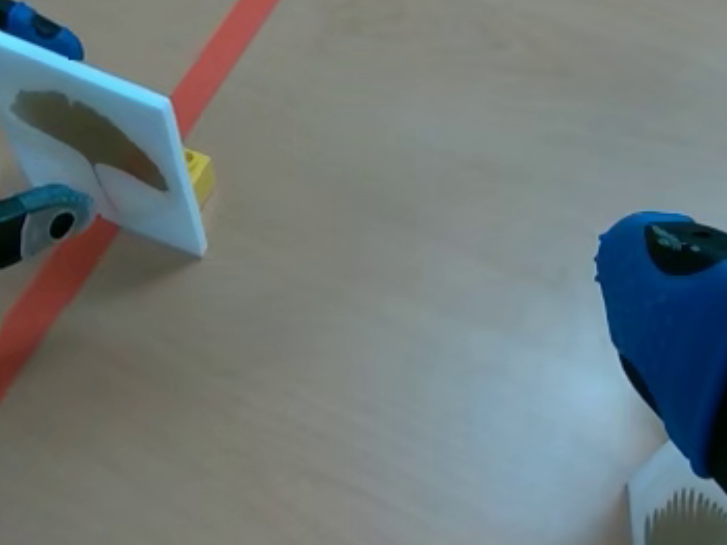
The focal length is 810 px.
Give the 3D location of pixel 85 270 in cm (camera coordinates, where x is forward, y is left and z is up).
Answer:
(35.2, 12.1, 0.1)

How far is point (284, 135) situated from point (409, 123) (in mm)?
60

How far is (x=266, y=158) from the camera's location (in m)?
0.38

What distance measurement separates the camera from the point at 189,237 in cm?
34.3

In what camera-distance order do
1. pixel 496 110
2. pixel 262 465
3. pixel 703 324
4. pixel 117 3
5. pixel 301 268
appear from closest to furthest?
pixel 703 324
pixel 262 465
pixel 301 268
pixel 496 110
pixel 117 3

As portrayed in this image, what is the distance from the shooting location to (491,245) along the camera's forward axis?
0.35 meters

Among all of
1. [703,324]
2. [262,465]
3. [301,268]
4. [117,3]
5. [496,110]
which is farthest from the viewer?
[117,3]

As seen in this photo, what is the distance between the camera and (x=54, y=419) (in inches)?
12.67

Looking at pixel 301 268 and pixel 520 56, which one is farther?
pixel 520 56

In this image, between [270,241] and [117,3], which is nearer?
[270,241]

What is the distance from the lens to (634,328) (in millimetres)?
107

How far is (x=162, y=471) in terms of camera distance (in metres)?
0.31

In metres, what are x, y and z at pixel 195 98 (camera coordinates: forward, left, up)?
(0.394, 0.083, 0.086)

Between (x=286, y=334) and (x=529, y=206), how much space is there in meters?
0.12

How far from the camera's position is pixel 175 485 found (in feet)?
1.02

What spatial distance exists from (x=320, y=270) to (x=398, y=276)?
0.03 m

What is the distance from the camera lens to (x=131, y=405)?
1.066 feet

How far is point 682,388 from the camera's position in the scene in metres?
0.10

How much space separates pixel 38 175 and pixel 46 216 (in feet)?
0.23

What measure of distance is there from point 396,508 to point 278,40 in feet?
0.78

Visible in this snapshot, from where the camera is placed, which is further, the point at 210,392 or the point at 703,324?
the point at 210,392

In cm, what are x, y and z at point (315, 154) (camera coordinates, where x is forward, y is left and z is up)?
(37.8, 2.3, 5.6)

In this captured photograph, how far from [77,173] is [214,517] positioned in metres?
0.15
